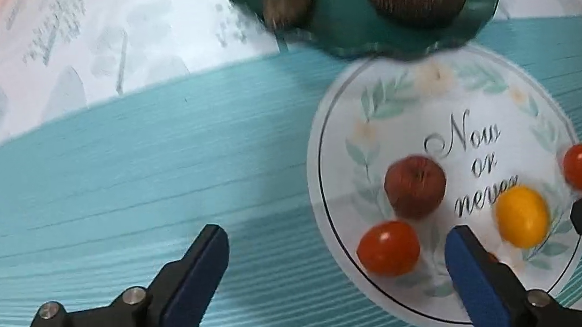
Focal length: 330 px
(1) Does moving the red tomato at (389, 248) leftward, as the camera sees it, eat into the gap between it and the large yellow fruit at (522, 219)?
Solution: No
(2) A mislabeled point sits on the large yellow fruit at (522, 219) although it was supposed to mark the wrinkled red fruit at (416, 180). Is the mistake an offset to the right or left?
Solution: Right
